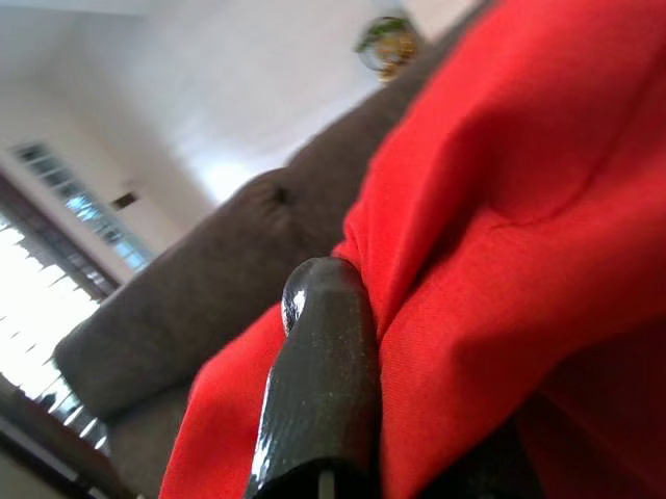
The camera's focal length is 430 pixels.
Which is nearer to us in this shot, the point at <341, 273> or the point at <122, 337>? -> the point at <341, 273>
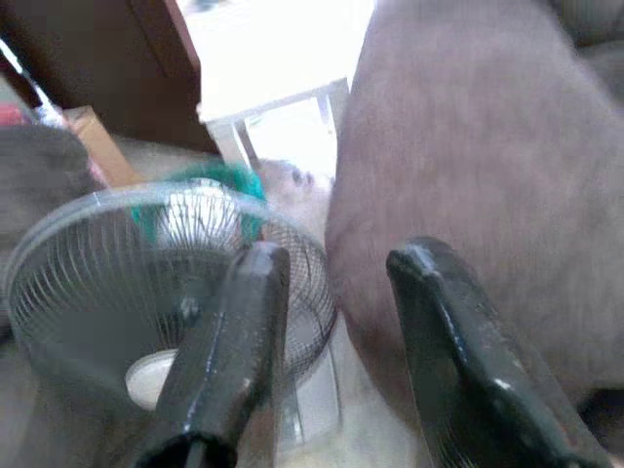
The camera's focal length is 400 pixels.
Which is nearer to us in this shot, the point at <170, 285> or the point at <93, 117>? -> the point at <170, 285>
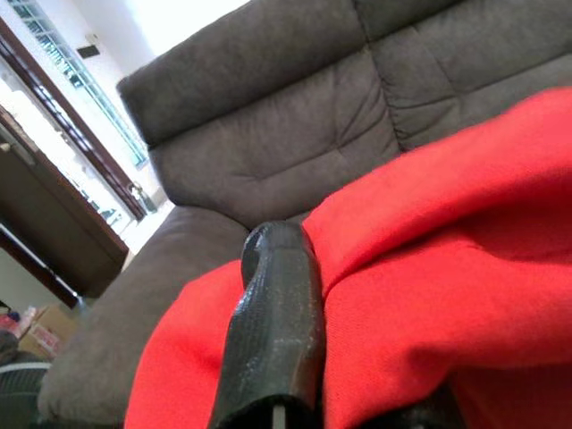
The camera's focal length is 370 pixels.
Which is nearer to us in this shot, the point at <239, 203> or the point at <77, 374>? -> the point at <77, 374>
